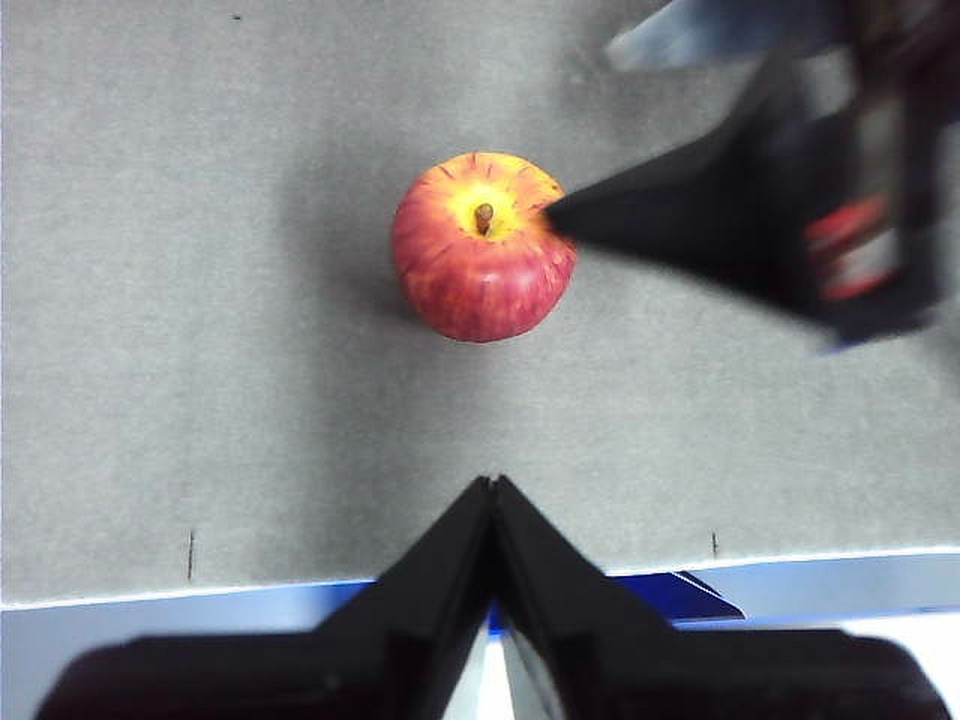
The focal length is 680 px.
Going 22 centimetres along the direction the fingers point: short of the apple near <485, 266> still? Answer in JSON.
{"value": false}
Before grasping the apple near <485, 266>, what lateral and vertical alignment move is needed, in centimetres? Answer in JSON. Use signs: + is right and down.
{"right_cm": -0.3, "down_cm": -1.7}
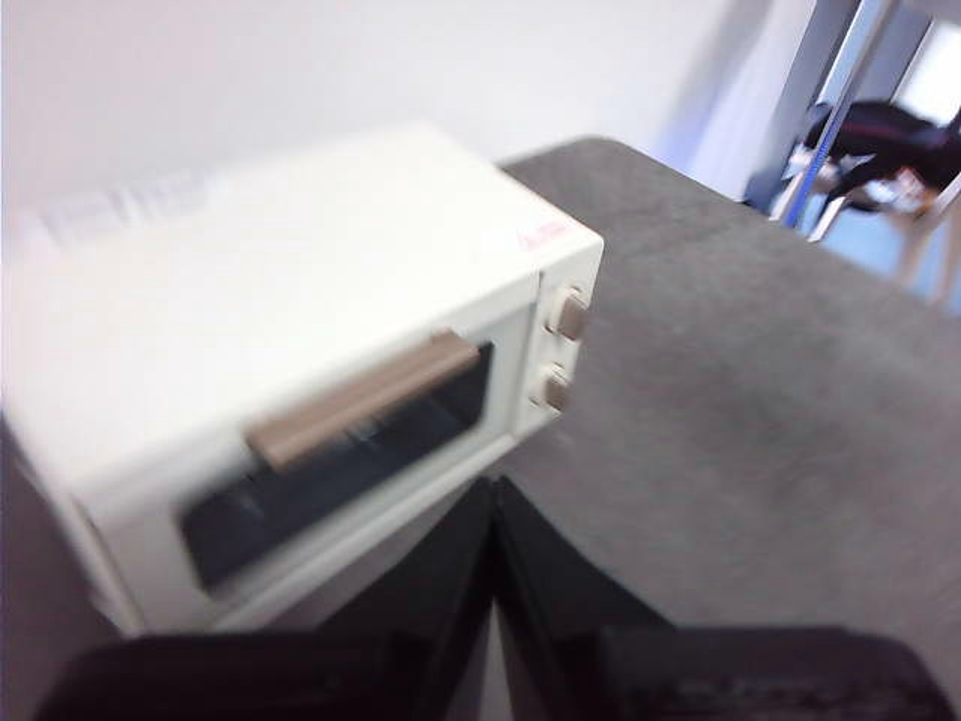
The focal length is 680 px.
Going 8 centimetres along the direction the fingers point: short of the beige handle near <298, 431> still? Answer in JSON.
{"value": true}
